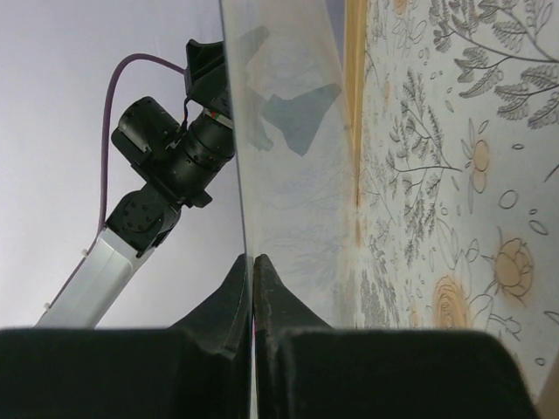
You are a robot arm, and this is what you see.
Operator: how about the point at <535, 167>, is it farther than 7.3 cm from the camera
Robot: yes
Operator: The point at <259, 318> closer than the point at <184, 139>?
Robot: yes
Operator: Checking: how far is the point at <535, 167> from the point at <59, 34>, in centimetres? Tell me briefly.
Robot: approx 59.4 cm
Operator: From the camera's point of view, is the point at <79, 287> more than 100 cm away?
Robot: no
